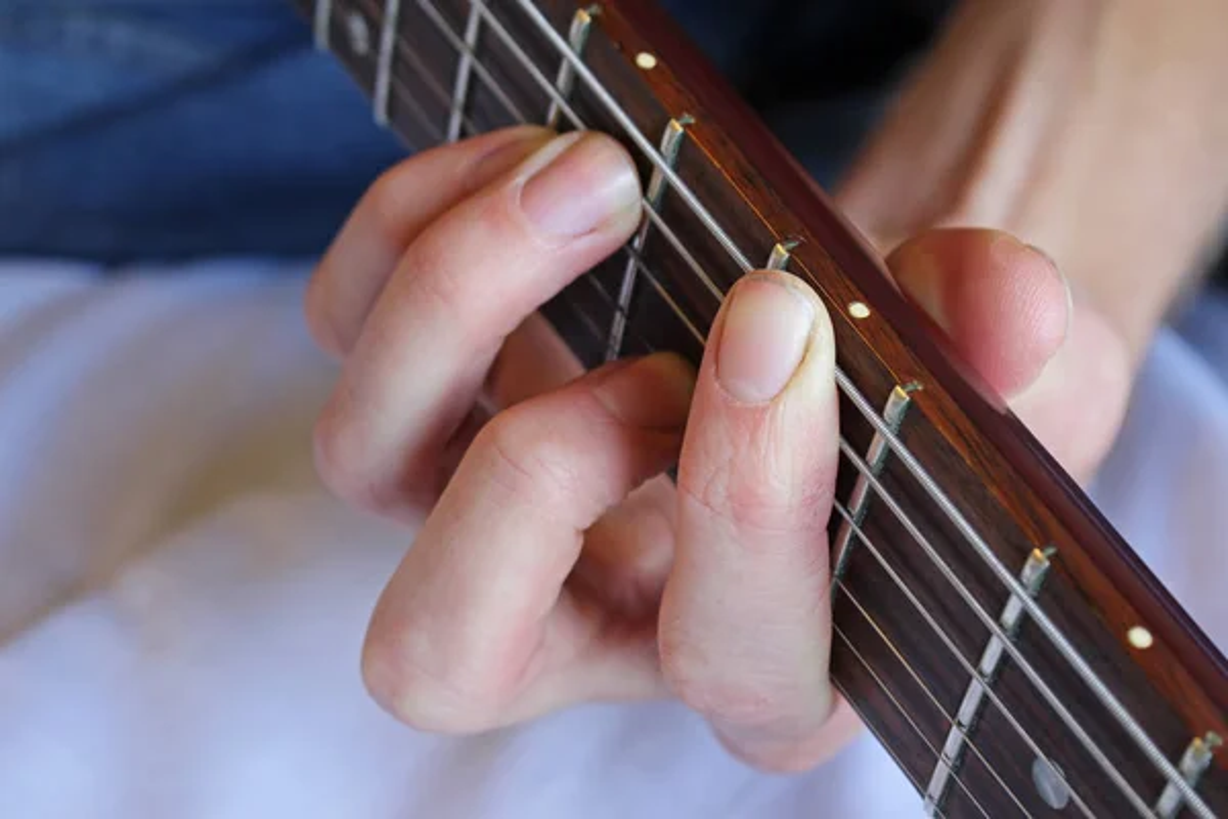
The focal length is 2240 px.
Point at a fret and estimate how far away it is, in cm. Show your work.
Position in the image: (981, 684)
Edges: (928, 813), (1040, 551)
Size in the image = √((1040 − 928)² + (813 − 551)²) = 285 px
Actual size ≈ 3.5 cm
Distance from the camera = focal length × actual size ÷ size in the image = 2240 × 3.5 ÷ 285 = 27.5 cm
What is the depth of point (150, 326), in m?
0.402
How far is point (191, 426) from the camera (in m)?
0.386
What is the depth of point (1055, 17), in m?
0.392
